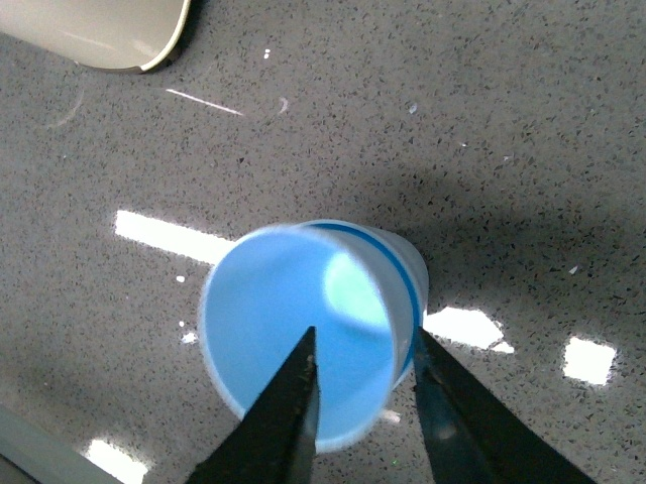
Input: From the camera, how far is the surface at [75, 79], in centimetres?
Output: 34.2 centimetres
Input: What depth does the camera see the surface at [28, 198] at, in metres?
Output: 0.378 metres
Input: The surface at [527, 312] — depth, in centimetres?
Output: 20.6 centimetres
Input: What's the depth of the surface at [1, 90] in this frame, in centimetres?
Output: 38.6 centimetres
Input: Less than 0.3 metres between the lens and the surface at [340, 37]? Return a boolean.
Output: true
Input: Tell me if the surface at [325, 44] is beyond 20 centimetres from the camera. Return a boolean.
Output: true
